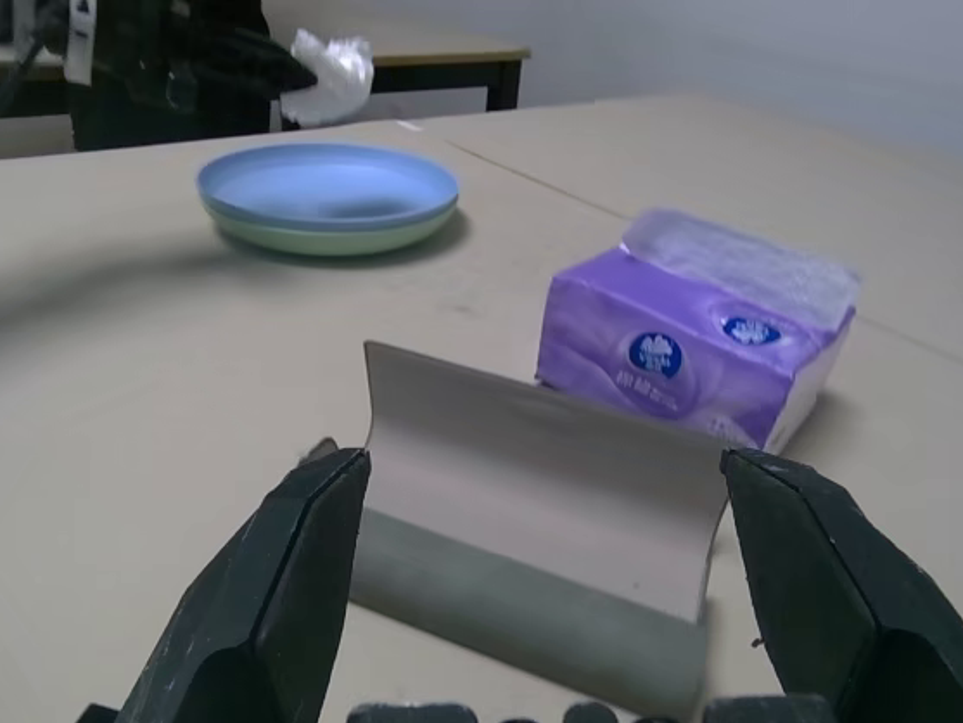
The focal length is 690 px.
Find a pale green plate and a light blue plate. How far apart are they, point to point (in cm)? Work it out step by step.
Pale green plate: pixel (317, 243), depth ≈ 45.4 cm
Light blue plate: pixel (308, 189), depth ≈ 56.4 cm
Offset in the image plane ≈ 8.0 cm
Depth offset = 56.4 - 45.4 = 11.0 cm
Distance = √(offset in the image plane² + depth offset²) = √(8.0² + 11.0²) = 13.6 cm
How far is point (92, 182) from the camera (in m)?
0.569
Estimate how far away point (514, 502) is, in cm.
28.9
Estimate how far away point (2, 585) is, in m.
0.232
